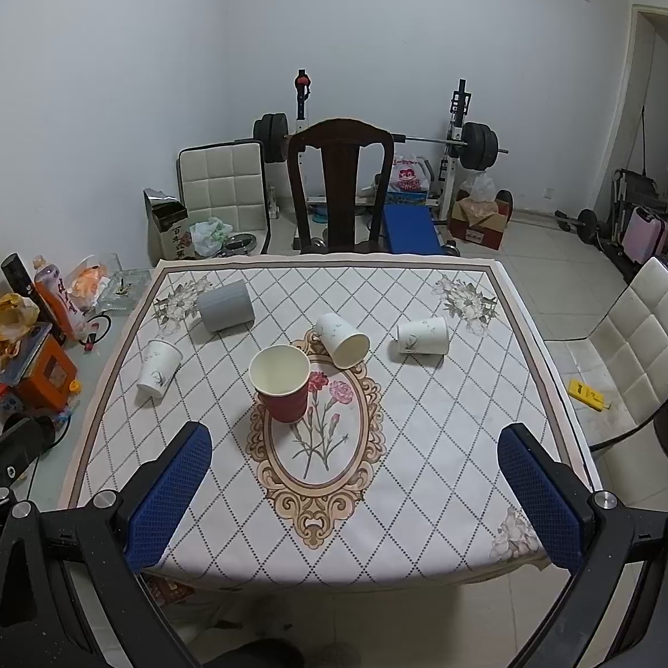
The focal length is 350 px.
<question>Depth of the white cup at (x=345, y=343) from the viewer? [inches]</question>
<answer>about 22.3 in</answer>
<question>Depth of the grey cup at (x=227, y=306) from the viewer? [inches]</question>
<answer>about 24.1 in</answer>
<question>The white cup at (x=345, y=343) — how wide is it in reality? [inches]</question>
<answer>about 2.4 in</answer>
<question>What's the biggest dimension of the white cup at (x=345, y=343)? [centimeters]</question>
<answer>about 10.0 cm</answer>
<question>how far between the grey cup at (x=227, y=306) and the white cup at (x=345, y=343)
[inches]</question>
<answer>about 9.3 in</answer>
